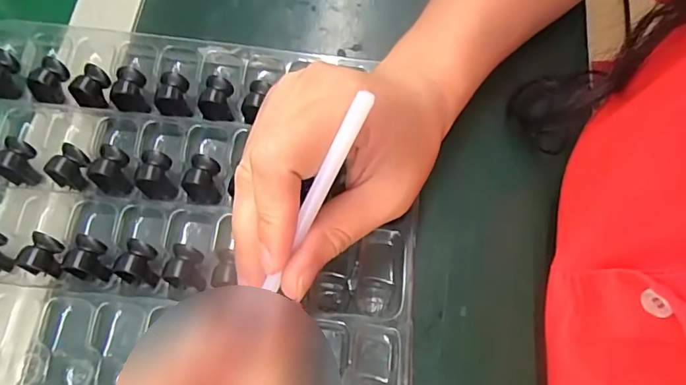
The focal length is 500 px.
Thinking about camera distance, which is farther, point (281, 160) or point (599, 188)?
point (599, 188)

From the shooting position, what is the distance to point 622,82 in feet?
0.817

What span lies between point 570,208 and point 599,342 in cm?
7.0

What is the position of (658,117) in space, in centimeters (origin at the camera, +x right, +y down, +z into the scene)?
(13.8, -3.3, 22.0)

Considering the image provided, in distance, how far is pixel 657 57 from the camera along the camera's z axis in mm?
224

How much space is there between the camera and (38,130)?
282 millimetres

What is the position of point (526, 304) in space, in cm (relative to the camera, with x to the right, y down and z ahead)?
(10.6, 6.5, 29.2)

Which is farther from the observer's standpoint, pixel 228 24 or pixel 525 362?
pixel 228 24

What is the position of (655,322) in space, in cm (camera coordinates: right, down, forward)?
(12.2, 5.1, 19.6)

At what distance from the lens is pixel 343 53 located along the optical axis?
1.088ft

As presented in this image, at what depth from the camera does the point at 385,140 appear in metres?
0.207

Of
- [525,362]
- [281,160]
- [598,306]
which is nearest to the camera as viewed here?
[281,160]

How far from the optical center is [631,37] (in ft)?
0.802

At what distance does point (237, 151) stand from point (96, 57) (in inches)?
4.29

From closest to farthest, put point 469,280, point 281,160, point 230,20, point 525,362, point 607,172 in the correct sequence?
point 281,160, point 607,172, point 525,362, point 469,280, point 230,20

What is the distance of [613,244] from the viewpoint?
0.223 metres

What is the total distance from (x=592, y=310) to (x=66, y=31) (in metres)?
0.315

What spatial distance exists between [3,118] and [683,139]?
0.333 m

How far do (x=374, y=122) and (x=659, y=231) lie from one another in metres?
0.124

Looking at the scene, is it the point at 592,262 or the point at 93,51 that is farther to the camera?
the point at 93,51

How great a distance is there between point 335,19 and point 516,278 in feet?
0.670

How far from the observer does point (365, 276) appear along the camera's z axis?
26.8cm

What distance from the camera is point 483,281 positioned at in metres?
0.308
